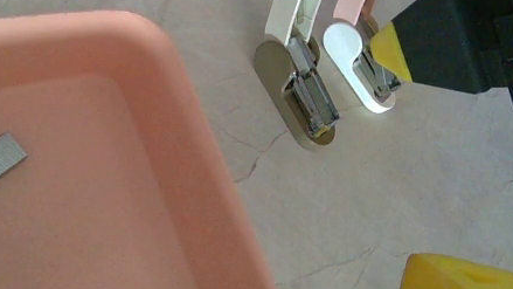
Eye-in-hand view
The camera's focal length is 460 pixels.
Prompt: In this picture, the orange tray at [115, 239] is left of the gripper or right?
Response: Hmm, left.

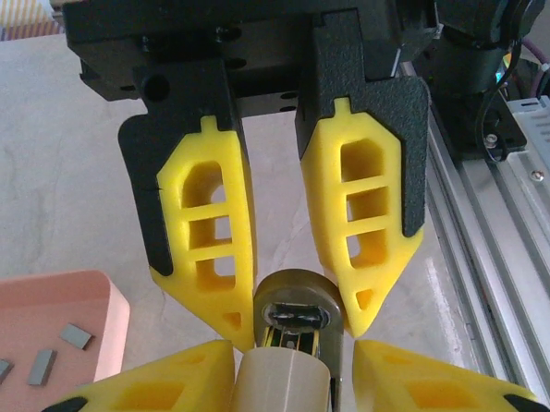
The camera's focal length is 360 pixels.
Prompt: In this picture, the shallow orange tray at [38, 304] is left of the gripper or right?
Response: Hmm, left.

